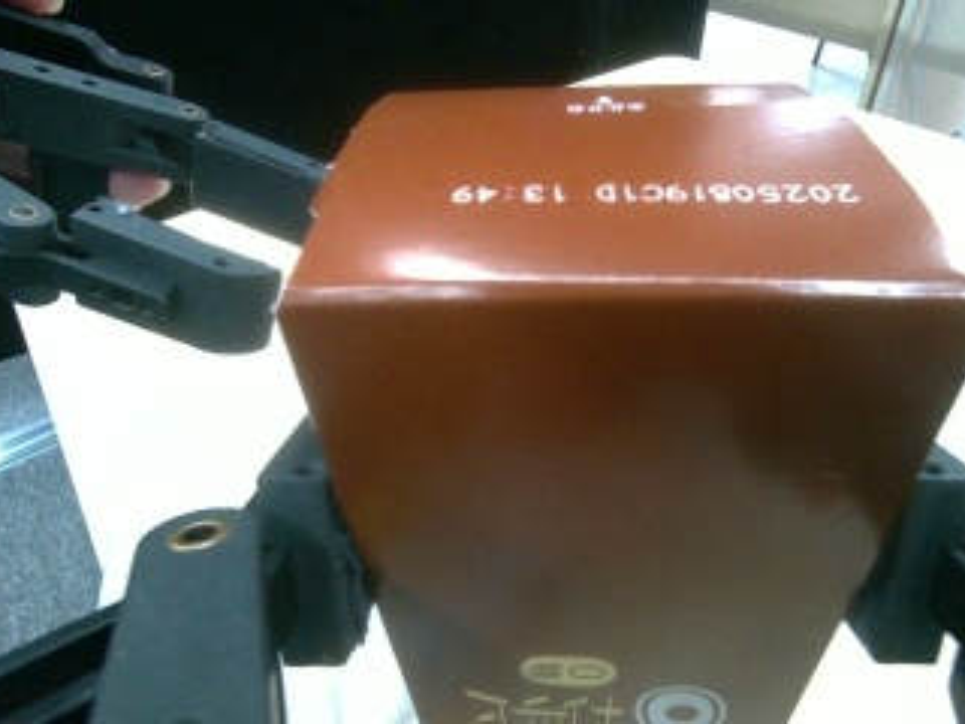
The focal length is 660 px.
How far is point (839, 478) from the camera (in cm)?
6.4
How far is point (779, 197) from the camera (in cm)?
6.1
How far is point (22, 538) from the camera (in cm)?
100.3
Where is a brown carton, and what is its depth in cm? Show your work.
Position in the image: (628, 438)
Edge pixels: (309, 404), (951, 404)
Apparent span = 951 - 309 = 642 px
Real span ≈ 5.8 cm
Distance from the camera = focal length · real span / apparent span = 660 · 5.8 / 642 = 6.0 cm
